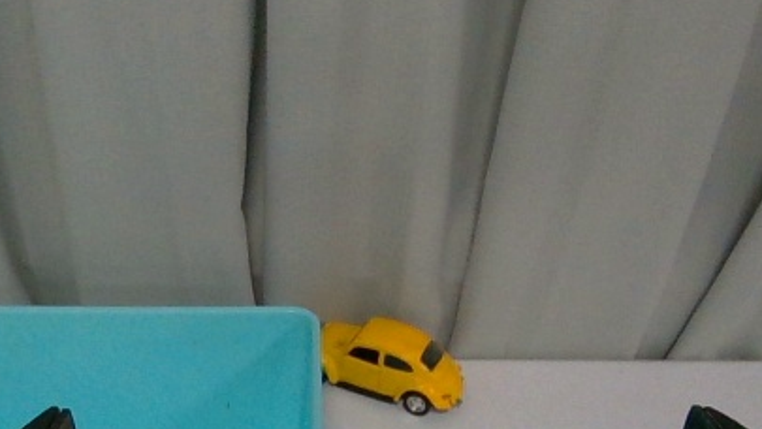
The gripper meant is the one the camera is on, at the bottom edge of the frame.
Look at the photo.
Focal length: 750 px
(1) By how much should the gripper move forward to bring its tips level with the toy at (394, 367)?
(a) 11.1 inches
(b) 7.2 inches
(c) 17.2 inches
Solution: a
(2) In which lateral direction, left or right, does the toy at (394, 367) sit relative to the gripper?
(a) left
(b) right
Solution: b
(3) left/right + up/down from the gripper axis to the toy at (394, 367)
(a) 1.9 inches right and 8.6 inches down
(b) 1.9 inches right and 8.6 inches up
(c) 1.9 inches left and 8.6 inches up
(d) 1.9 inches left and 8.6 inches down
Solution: a
